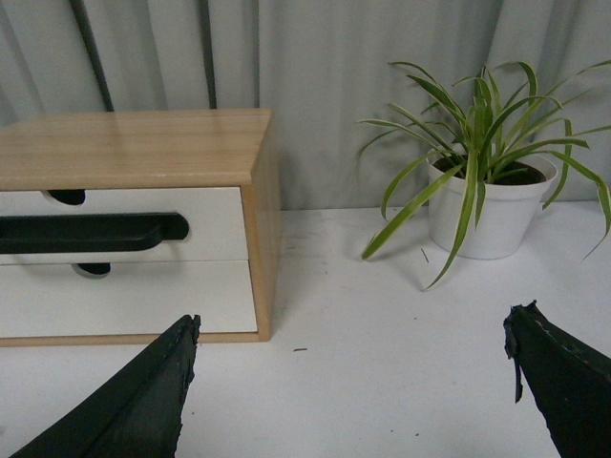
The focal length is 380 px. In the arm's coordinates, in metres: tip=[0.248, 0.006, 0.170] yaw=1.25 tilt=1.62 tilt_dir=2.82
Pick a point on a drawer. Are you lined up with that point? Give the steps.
Drawer: pixel (215, 205)
Going straight down, the gripper lands: below the picture
Gap right in the picture ~ -0.094 m
Gap up in the picture ~ 0.238 m
Picture right, in the arm's axes = (cos(yaw), sin(yaw)) = (cos(1.25), sin(1.25)) = (0.315, 0.949)
Picture up, in the arm's axes = (-sin(yaw), cos(yaw)) = (-0.949, 0.315)
Move = gap right * picture right + gap up * picture up = -0.094 * (0.315, 0.949) + 0.238 * (-0.949, 0.315) = (-0.255, -0.014) m
New position = tip + move = (0.248, 0.006) + (-0.255, -0.014) = (-0.007, -0.008) m
Length of the move = sqrt((-0.255)**2 + (-0.014)**2) = 0.255 m
Lined up (within 0.02 m)? 0.255 >= 0.02, so no
